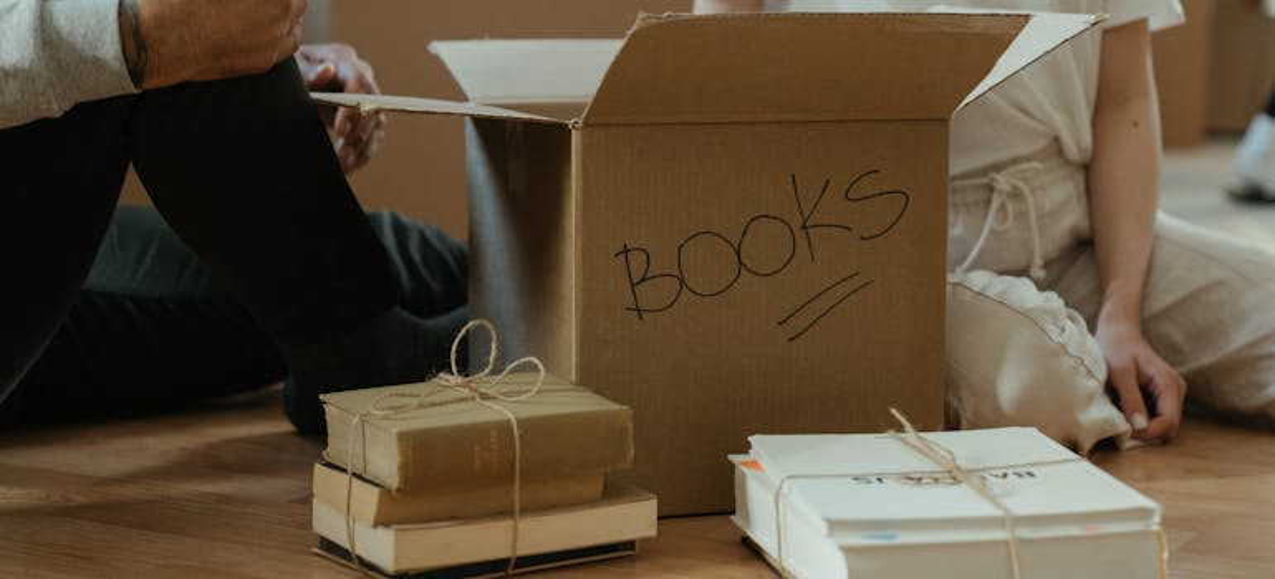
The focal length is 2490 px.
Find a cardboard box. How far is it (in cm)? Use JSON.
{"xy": [724, 219], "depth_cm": 207.1}
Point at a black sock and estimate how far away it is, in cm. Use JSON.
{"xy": [368, 361], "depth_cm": 229.6}
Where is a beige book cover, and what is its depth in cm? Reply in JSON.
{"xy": [474, 435], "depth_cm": 191.1}
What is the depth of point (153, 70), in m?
1.960
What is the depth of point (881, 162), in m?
2.105
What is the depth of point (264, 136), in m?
2.139
